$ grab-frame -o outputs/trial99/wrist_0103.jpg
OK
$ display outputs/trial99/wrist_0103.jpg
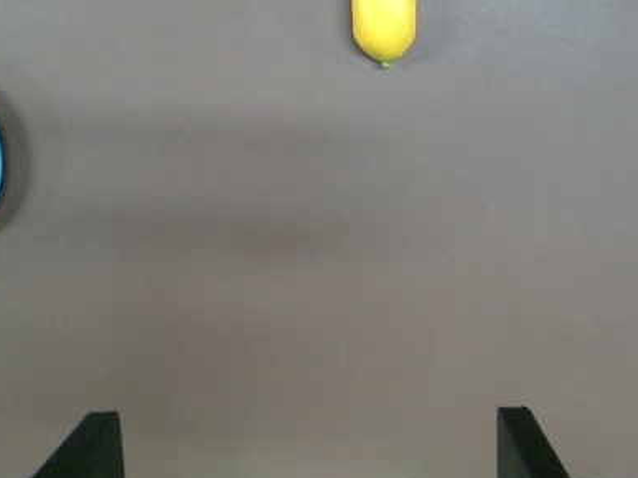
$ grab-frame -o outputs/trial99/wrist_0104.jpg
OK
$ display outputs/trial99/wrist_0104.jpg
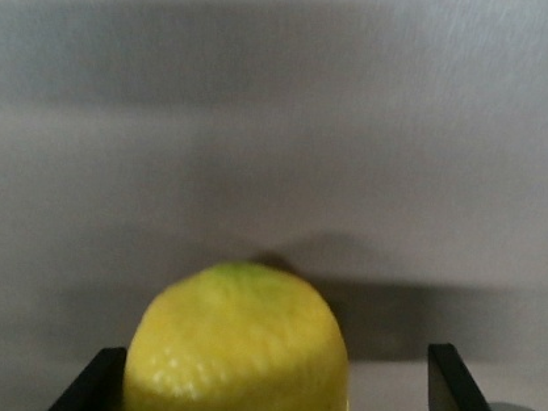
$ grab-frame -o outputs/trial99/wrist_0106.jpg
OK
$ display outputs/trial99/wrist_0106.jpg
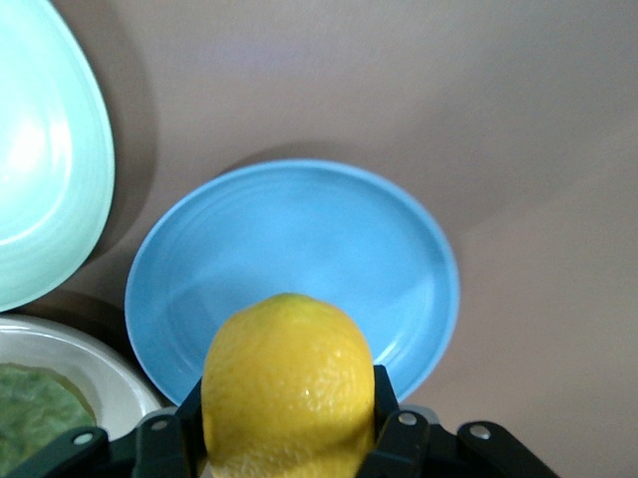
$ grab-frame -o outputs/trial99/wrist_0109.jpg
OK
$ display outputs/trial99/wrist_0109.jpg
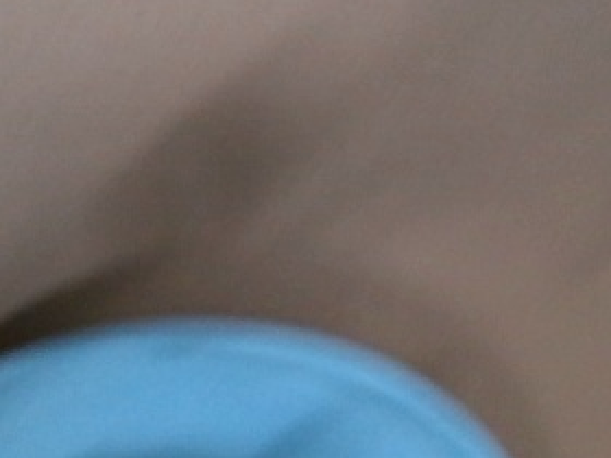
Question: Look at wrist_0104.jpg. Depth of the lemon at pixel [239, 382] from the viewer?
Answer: Roughly 0.122 metres

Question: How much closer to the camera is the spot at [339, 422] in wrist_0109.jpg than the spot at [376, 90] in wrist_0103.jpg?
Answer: 0.393 metres

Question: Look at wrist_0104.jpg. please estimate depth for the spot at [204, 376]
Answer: Roughly 0.123 metres

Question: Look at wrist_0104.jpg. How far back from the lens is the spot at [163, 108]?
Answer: Roughly 0.153 metres

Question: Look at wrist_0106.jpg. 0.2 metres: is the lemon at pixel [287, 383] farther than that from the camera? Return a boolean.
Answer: False

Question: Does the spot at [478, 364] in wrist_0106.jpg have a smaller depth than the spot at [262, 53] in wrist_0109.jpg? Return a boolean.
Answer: False

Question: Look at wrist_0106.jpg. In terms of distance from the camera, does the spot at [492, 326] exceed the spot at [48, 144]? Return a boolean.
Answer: True

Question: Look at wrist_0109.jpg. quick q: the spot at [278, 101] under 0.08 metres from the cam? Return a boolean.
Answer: False

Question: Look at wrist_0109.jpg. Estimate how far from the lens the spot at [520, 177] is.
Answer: Roughly 0.214 metres

